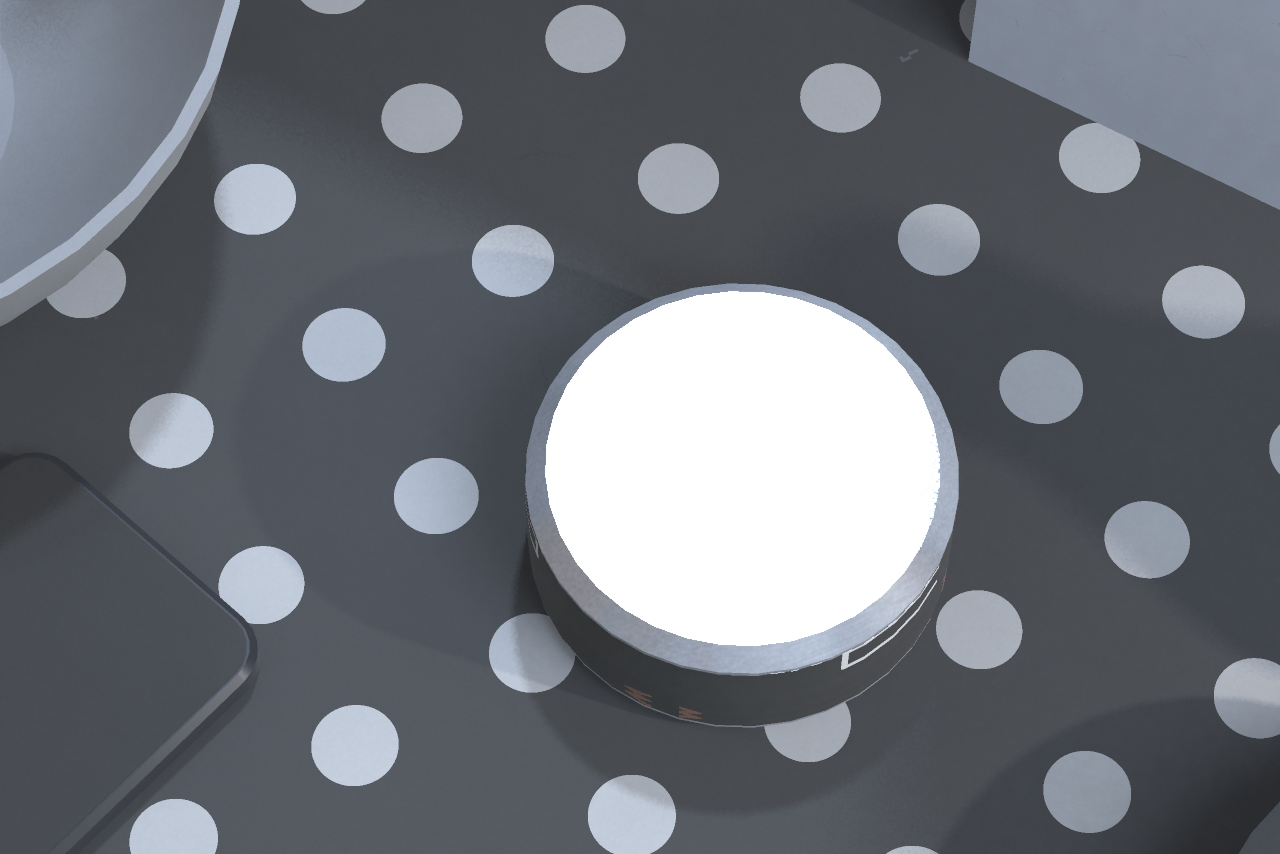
- the can seen at <740, 504> depth estimate: 31 in
- distance from camera to the surface at <554, 603>: 31 in
- the surface at <782, 486> distance from lens: 31 in
- camera depth of the surface at <148, 37>: 33 in
- the surface at <826, 687> observed depth: 31 in
- camera-to-surface at <419, 443> distance: 33 in
